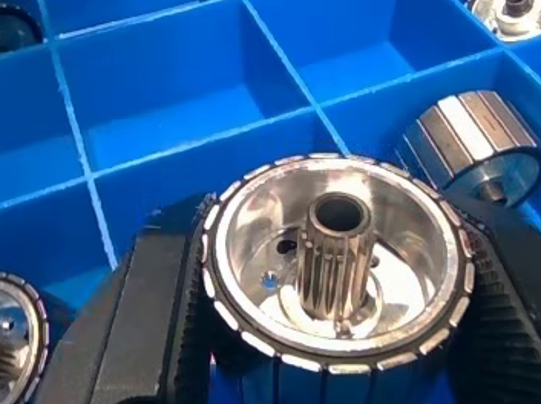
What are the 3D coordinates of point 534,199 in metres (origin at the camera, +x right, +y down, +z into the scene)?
(0.069, -0.001, 0.160)

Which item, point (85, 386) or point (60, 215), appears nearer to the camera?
point (85, 386)

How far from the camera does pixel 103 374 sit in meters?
0.063

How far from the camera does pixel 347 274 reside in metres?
0.078

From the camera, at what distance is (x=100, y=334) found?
6.7 centimetres

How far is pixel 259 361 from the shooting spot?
0.247 feet

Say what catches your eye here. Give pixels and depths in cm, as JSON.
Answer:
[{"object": "metal rollers", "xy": [337, 289], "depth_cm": 8.0}]

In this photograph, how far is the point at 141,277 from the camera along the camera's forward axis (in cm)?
7.3

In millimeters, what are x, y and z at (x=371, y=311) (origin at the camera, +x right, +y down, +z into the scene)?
(13, 14, 82)

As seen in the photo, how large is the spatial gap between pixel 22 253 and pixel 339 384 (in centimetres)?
8.9

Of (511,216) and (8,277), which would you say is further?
(8,277)

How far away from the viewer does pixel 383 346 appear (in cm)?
7.2

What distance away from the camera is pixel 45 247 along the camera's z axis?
13.6 centimetres

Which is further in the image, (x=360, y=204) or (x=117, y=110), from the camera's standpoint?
(x=117, y=110)

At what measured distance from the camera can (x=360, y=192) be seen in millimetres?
89

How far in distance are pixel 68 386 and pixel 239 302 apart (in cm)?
2.2
